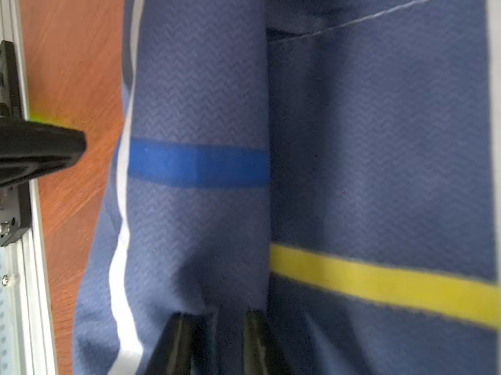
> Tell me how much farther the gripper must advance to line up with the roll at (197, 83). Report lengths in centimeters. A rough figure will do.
2 centimeters.
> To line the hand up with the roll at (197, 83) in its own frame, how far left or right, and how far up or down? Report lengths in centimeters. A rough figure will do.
1 centimeter to the left; 6 centimeters up.
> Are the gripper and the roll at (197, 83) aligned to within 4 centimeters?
No.
